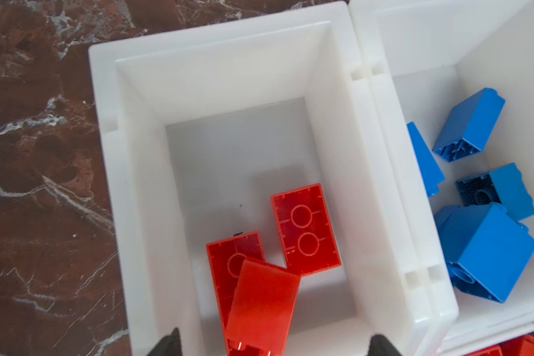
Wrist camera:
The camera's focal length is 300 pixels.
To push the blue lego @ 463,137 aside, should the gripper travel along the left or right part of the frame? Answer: right
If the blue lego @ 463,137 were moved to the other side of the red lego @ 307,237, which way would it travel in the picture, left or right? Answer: left
